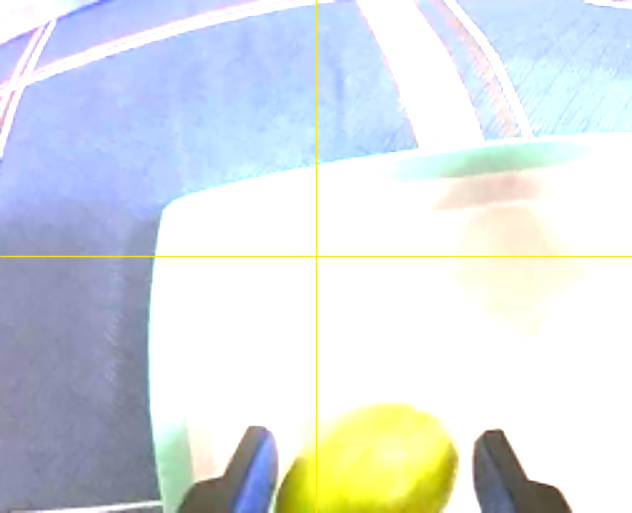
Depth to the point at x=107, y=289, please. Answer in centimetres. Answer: 17.1
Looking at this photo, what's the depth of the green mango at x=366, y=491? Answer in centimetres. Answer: 9.7
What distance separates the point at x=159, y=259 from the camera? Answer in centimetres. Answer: 14.1
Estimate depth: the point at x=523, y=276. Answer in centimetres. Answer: 15.8
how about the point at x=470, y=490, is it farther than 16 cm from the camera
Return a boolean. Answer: false
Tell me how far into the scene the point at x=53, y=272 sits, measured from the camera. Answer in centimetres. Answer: 17.7
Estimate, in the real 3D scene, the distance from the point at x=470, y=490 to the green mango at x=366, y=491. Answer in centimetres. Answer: 5.0
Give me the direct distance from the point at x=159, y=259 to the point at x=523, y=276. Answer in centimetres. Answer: 11.9
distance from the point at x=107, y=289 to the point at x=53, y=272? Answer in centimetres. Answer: 2.9
